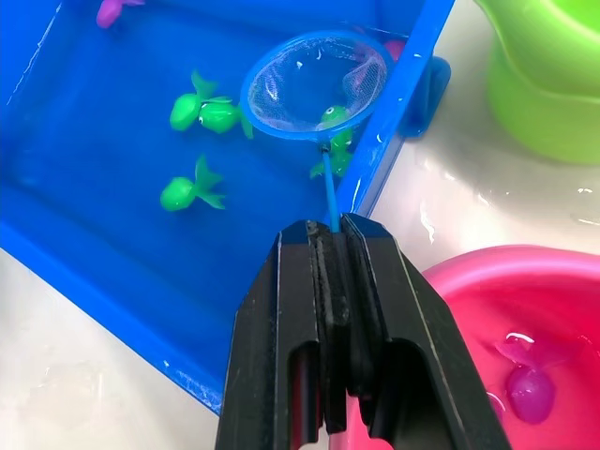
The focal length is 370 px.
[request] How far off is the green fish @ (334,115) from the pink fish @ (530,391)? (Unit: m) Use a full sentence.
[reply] In the real scene, the pink fish @ (530,391) and the green fish @ (334,115) are separated by 0.15 m, point to point.
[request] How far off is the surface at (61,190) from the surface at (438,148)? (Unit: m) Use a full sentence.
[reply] In the real scene, the surface at (438,148) and the surface at (61,190) are separated by 0.25 m, point to point.
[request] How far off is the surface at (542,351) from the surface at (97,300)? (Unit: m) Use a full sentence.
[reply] In the real scene, the surface at (97,300) and the surface at (542,351) are separated by 0.19 m, point to point.
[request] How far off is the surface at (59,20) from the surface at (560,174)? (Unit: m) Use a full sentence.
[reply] In the real scene, the surface at (560,174) and the surface at (59,20) are separated by 0.34 m, point to point.
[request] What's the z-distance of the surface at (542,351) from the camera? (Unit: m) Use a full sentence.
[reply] The surface at (542,351) has a depth from the camera of 0.16 m.
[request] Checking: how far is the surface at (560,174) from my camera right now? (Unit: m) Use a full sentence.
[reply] The surface at (560,174) lies at roughly 0.18 m from the camera.
